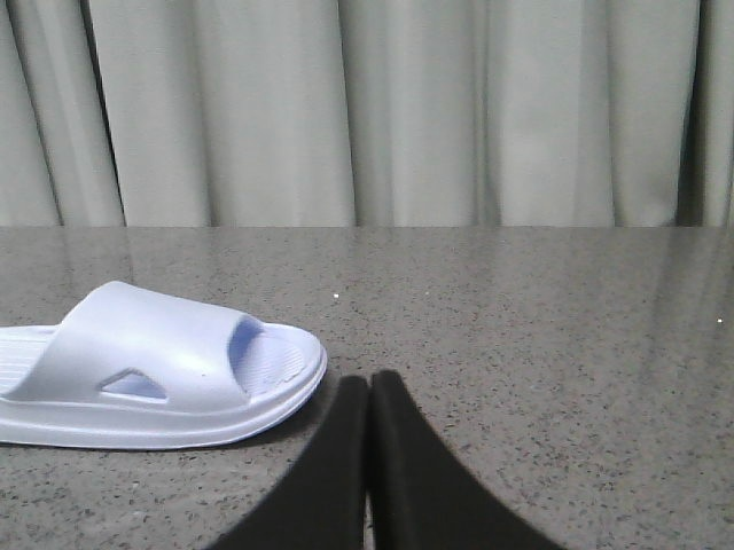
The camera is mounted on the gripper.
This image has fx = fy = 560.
Where in the image do you see the slipper, and how far from the camera (in cm)? Return JSON.
=> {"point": [150, 378], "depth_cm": 26.3}
Please tell me whether the spot at pixel <360, 424> or the spot at pixel <493, 423> is farther from the camera. Return JSON.
=> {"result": "spot at pixel <493, 423>"}
